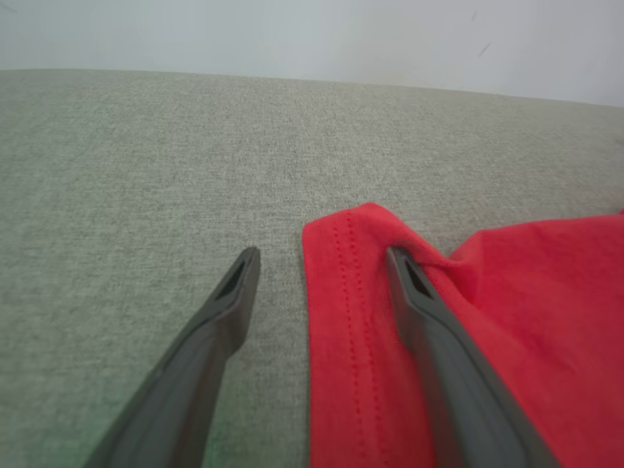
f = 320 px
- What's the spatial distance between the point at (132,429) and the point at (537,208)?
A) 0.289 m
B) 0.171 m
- B
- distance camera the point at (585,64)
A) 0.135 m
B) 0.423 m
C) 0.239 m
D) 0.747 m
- B
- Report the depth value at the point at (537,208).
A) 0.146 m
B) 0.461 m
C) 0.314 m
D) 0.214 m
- A
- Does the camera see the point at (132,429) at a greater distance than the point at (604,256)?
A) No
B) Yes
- A
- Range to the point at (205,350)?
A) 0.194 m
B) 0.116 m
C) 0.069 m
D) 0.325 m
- C
